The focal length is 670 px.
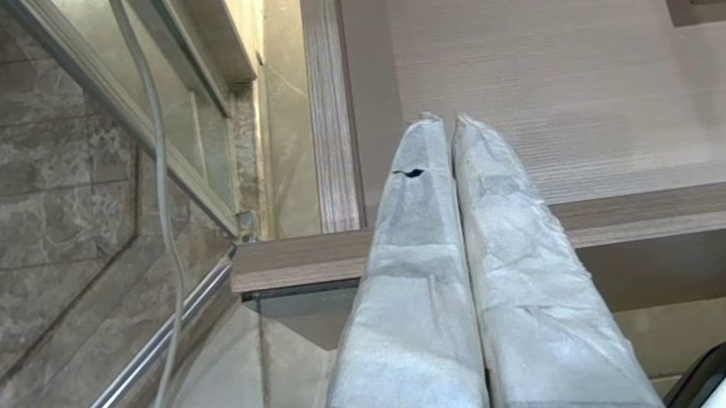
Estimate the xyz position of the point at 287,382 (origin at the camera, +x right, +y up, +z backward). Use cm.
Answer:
(-7.2, -16.6, -62.3)

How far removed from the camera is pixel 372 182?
41.1cm

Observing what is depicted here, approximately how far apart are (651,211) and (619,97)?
23.6cm

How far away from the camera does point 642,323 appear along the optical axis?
2.088 ft

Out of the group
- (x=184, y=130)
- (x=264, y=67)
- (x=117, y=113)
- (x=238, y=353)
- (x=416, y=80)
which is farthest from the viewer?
(x=264, y=67)

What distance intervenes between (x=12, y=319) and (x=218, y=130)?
25.4 cm

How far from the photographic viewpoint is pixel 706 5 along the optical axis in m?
0.45

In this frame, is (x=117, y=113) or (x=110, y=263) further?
(x=110, y=263)

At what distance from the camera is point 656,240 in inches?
8.52

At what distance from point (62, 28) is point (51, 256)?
0.40 meters

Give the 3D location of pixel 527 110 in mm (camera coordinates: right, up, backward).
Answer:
(107, 61, -429)

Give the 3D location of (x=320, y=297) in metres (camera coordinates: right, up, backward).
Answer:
(-0.015, -0.031, -0.219)

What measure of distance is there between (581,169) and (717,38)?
141mm

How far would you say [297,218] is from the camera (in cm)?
67.9

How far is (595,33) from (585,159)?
0.09 meters

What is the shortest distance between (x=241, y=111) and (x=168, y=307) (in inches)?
8.12

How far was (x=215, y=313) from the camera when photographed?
0.63 meters

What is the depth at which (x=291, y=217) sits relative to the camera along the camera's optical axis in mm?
682

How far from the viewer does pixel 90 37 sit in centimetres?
34.0

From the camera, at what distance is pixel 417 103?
43.2 centimetres

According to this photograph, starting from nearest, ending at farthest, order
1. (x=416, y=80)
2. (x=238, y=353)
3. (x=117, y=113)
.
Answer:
1. (x=117, y=113)
2. (x=416, y=80)
3. (x=238, y=353)

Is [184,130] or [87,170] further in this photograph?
[87,170]

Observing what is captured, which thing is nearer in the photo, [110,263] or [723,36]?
[723,36]
